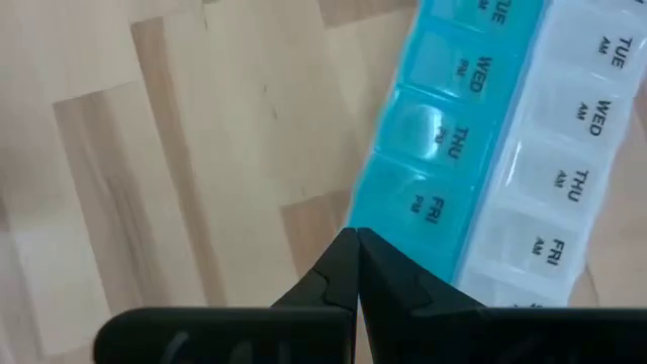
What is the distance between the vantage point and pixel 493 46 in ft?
0.420

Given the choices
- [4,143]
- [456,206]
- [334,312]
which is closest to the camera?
[334,312]

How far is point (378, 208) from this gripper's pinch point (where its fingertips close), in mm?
23

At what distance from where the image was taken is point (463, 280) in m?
0.128

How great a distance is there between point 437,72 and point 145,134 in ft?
0.431

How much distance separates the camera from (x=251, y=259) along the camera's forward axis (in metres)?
0.153

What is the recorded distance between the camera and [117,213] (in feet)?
0.498

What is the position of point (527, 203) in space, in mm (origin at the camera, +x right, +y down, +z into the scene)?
(80, 8, 129)

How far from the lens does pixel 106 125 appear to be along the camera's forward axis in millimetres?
152

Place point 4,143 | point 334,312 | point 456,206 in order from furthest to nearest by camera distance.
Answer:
point 4,143
point 456,206
point 334,312

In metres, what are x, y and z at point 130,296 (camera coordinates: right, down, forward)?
(-0.091, 0.053, 0.152)

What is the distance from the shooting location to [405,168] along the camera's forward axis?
0.128 metres

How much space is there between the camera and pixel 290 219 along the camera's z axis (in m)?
0.154

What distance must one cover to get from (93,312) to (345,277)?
0.144 m

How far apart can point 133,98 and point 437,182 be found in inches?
5.53

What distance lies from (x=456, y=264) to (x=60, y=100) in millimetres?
189

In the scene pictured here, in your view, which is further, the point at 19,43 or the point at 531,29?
the point at 19,43

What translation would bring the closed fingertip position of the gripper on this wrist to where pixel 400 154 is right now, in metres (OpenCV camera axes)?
(0.019, -0.030, 0.019)

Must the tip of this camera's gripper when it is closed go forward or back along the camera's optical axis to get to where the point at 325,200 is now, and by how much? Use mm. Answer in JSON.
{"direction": "forward", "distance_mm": 45}

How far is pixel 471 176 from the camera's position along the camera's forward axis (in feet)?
0.422

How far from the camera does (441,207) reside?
128mm

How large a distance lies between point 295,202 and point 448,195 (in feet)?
0.220

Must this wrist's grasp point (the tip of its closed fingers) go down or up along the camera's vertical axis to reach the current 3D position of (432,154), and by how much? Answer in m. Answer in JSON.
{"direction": "up", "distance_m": 0.030}

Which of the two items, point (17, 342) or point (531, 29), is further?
point (17, 342)

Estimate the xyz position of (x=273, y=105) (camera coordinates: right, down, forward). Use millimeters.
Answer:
(-24, -37, 153)

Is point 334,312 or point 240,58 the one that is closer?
point 334,312

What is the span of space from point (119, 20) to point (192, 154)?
0.071m
